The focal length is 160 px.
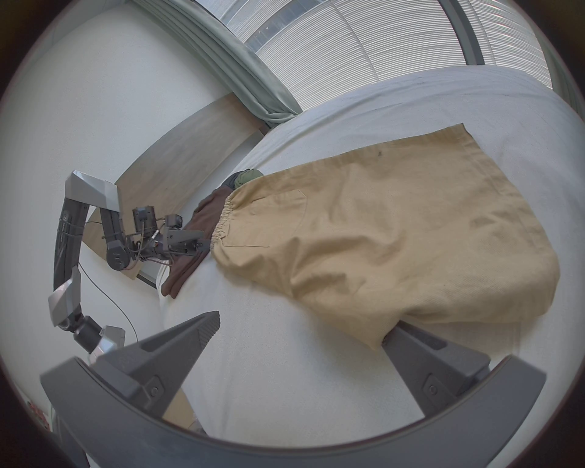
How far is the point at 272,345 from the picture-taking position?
148 mm

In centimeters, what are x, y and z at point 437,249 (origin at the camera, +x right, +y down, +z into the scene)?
(12.7, 1.2, 10.7)

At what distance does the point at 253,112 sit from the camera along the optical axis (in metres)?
1.041

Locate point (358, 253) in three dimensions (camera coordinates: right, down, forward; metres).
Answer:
(0.065, 0.019, 0.147)

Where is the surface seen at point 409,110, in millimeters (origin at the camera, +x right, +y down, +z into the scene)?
(269, -284, 249)

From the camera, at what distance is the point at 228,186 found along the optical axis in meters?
0.532

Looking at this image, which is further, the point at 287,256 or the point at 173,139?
the point at 173,139

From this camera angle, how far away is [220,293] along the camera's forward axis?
25.5 centimetres

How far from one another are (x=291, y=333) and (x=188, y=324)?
0.372 ft

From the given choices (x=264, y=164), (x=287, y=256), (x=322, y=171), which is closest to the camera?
(x=287, y=256)

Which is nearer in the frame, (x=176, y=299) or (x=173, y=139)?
(x=176, y=299)

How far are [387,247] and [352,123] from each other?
1.298 feet

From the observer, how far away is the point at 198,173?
85.2 centimetres

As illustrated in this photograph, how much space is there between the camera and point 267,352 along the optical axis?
0.145 m

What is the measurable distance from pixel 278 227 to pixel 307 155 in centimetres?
25.0

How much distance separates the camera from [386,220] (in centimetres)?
15.5

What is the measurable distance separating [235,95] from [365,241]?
4.934 feet

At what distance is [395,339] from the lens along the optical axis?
63mm

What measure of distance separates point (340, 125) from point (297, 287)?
18.26 inches

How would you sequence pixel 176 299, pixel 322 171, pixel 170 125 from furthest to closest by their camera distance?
pixel 170 125, pixel 176 299, pixel 322 171

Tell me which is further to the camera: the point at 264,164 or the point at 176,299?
the point at 264,164

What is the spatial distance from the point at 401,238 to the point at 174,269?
1.883ft

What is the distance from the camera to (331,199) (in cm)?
22.6
